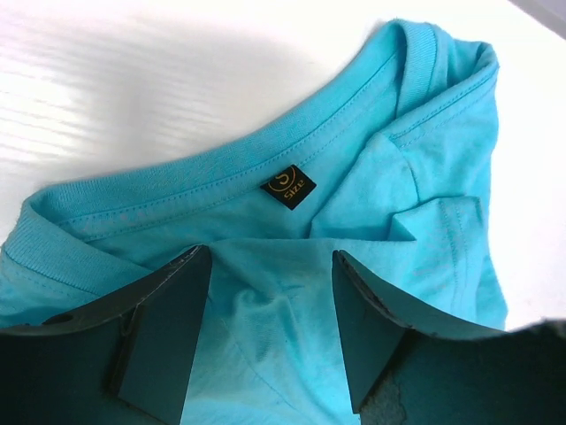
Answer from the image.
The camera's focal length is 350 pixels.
Compare the depth of the spot at pixel (124, 39) and the spot at pixel (434, 135). Which is farther?
The spot at pixel (434, 135).
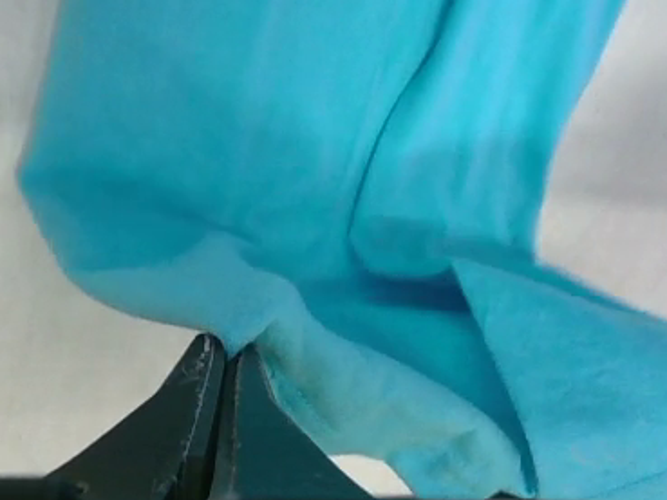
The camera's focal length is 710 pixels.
Compare the depth of the spot at pixel (517, 103) and the spot at pixel (140, 145). Which is farther?
The spot at pixel (517, 103).
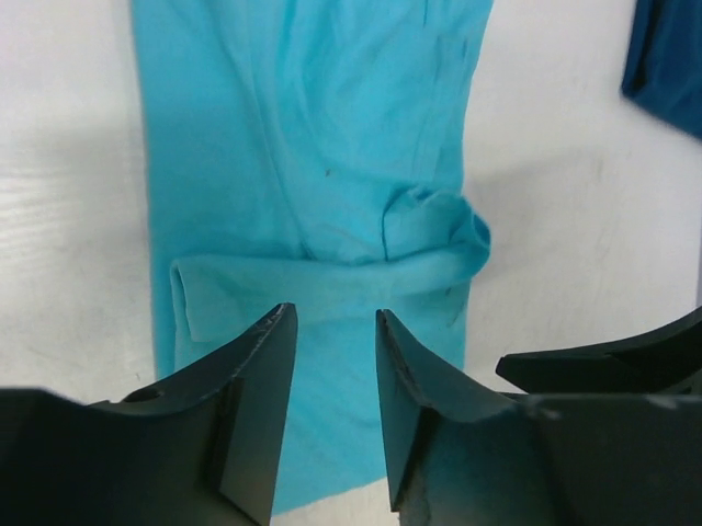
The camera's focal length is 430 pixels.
Compare the depth of the spot at pixel (286, 153) and the spot at pixel (210, 475). Which is farther?
The spot at pixel (286, 153).
